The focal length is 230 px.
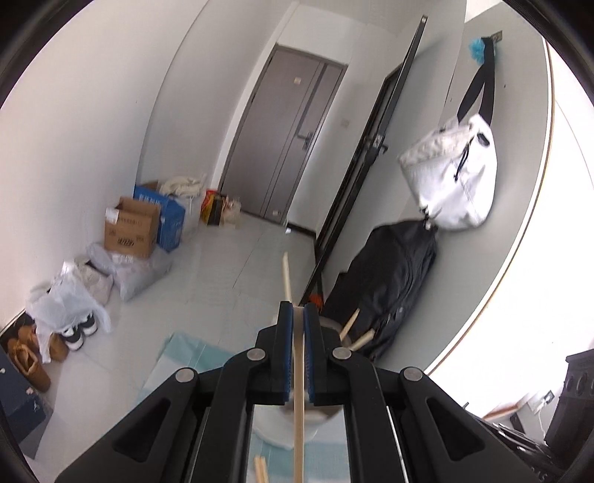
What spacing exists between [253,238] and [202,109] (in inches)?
46.88

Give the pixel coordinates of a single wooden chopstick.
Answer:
[287,276]

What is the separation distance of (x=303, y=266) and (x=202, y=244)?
0.813 metres

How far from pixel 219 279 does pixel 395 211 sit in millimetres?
995

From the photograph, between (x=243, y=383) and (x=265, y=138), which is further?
(x=265, y=138)

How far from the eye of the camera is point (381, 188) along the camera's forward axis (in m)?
1.065

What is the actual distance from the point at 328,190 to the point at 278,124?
912mm

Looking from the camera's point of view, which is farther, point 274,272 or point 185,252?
point 274,272

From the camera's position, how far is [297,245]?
222.1 cm

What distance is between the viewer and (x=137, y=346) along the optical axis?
0.658m

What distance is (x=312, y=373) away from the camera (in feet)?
0.251

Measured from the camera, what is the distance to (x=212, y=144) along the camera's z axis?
6.318ft

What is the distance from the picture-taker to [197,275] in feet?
3.968

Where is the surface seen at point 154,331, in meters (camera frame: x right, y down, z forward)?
(-0.577, 0.315, 0.762)

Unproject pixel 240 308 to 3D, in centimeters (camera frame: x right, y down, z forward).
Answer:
(-28.9, 27.8, 112.9)

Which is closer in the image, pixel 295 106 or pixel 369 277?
pixel 369 277

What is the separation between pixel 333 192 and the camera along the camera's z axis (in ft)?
7.892

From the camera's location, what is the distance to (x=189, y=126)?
4.382 feet
